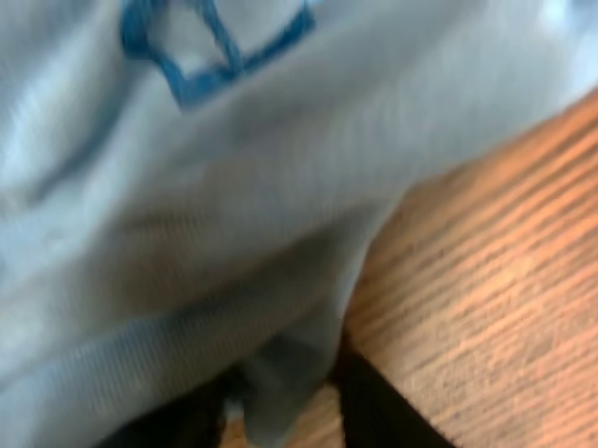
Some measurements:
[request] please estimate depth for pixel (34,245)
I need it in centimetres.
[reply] 7.8 cm
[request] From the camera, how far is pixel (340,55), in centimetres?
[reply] 6.9 cm
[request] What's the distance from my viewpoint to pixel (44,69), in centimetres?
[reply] 6.8 cm
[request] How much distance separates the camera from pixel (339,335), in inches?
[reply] 3.6 in
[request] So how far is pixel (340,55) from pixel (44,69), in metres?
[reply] 0.051 m
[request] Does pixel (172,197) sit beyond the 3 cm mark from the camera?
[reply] yes
